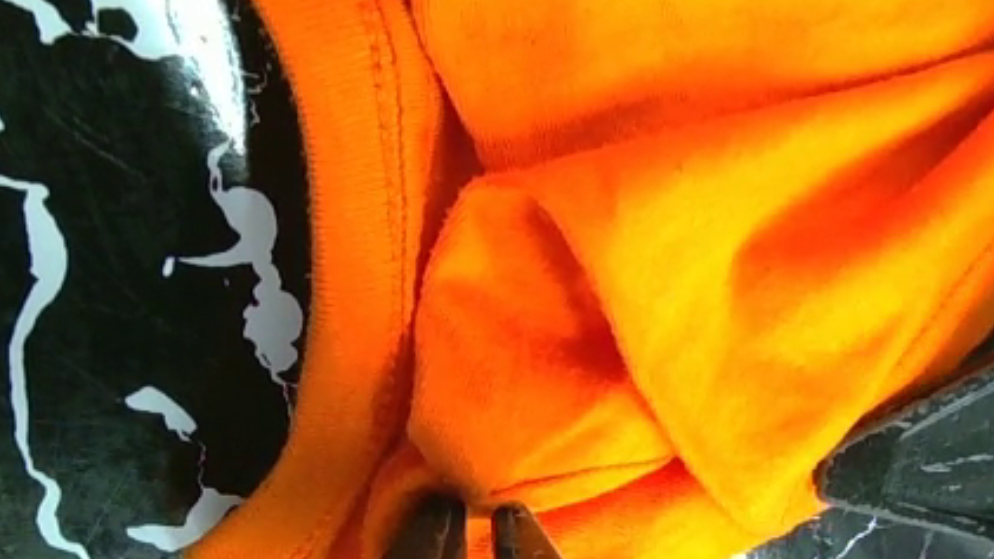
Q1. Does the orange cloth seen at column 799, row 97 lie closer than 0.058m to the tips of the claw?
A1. no

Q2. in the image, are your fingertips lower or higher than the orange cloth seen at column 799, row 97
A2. lower

